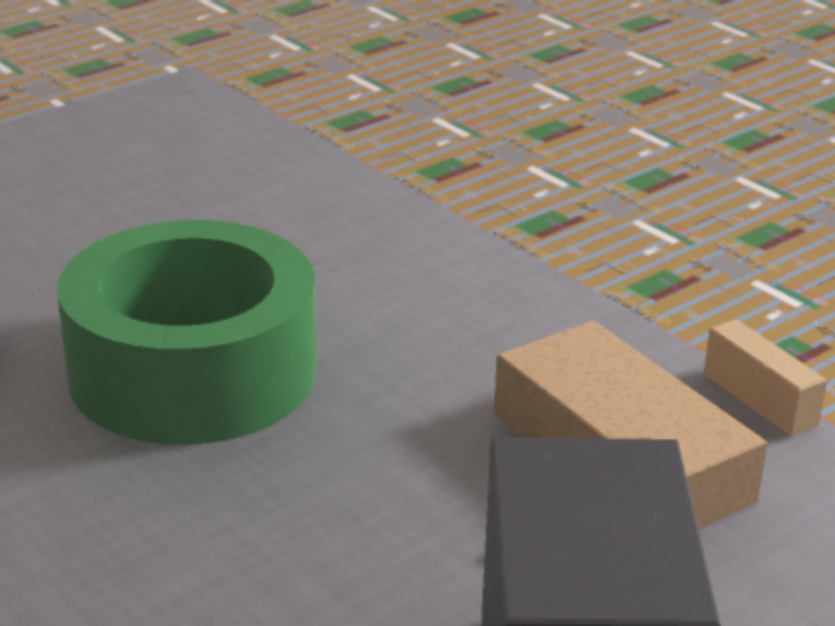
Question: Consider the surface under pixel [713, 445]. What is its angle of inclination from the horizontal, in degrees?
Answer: 0

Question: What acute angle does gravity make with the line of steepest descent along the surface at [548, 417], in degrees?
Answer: 0

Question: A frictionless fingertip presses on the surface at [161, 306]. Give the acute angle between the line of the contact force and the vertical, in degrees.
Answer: 90

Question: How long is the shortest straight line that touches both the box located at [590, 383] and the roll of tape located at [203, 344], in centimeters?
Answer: 8

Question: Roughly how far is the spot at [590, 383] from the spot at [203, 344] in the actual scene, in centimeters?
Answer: 16

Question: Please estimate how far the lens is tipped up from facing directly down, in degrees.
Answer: 59

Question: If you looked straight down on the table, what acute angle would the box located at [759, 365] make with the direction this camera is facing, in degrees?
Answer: 33

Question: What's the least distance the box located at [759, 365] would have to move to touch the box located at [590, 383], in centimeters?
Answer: 4

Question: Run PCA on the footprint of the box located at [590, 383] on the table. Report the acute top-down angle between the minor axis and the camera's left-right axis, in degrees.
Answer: 35

